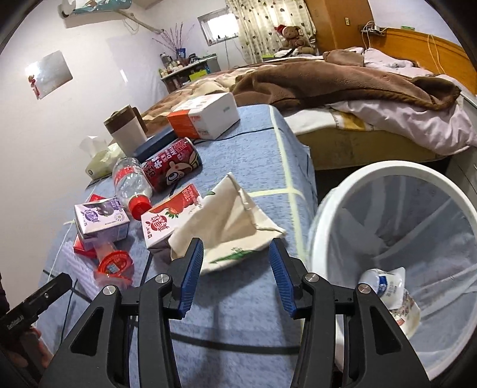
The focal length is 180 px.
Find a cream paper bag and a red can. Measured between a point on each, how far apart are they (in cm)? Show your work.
Cream paper bag: at (235, 227), depth: about 16.1 cm
Red can: at (173, 167), depth: about 25.2 cm
Gap in the image plane: about 11.3 cm
Depth gap = 25.2 - 16.1 = 9.1 cm
Straight-line distance = sqrt(gap in the image plane^2 + depth gap^2) = sqrt(11.3^2 + 9.1^2) = 14.5 cm
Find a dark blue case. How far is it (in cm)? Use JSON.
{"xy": [155, 143], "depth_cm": 38.9}
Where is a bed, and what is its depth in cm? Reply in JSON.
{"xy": [343, 84], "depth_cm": 41.7}
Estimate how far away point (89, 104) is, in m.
1.079
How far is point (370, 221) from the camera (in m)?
0.208
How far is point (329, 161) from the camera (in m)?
0.547
